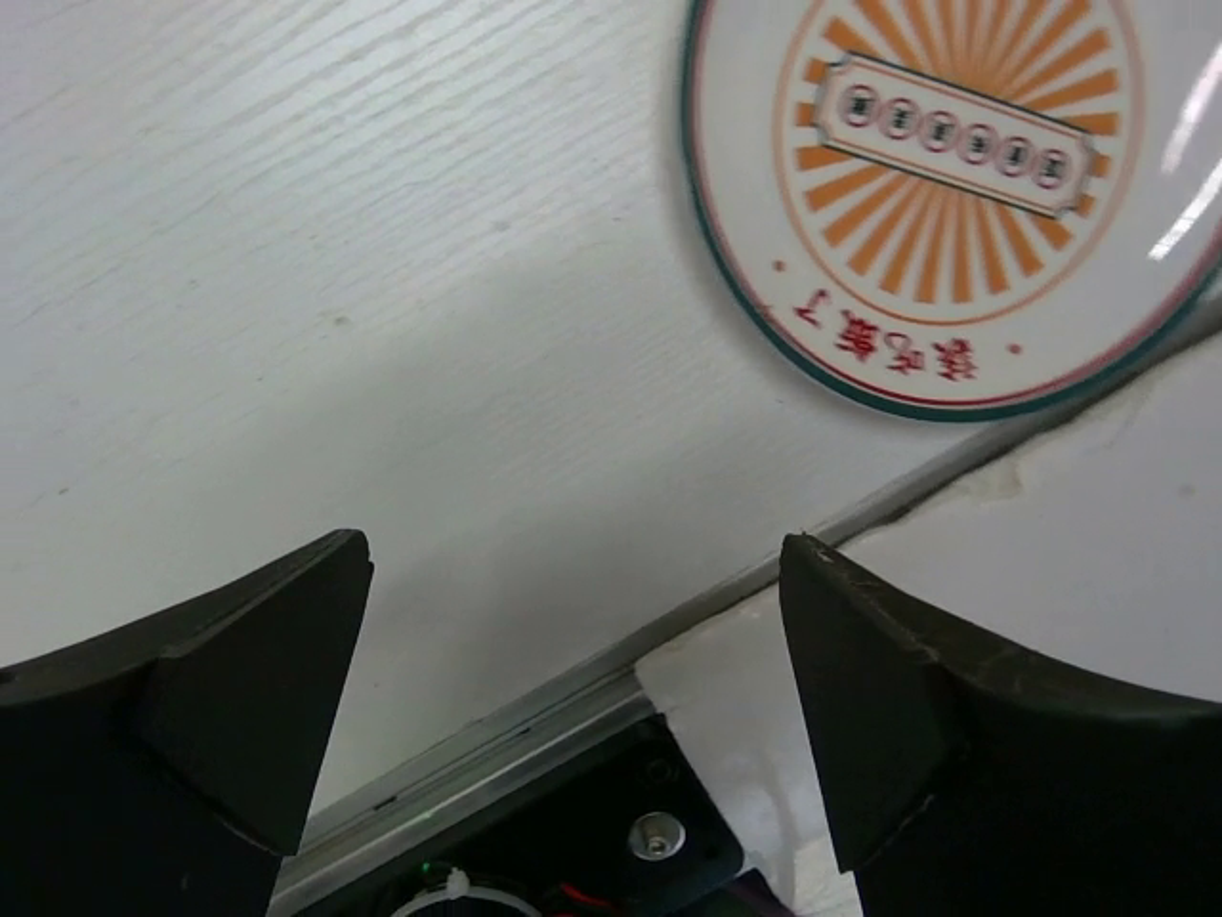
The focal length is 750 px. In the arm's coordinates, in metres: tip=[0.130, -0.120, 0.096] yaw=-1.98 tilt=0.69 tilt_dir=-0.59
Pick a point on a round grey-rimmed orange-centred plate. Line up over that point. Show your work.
Round grey-rimmed orange-centred plate: pixel (957, 195)
Spot straight below the gripper: (540, 464)
Gap right in the image ≈ 0.123 m
Gap up in the image ≈ 0.081 m
Image right, in the arm's axes = (cos(yaw), sin(yaw)) = (cos(-1.98), sin(-1.98)) = (-0.398, -0.917)
Image up, in the arm's axes = (-sin(yaw), cos(yaw)) = (0.917, -0.398)
Move = gap right * image right + gap up * image up = 0.123 * (-0.398, -0.917) + 0.081 * (0.917, -0.398) = (0.025, -0.145) m
New position = tip + move = (0.130, -0.120) + (0.025, -0.145) = (0.155, -0.265) m
Length of the move = sqrt(0.025^2 + (-0.145)^2) = 0.147 m
Lined up already (within 0.02 m)? 0.147 >= 0.02, so no
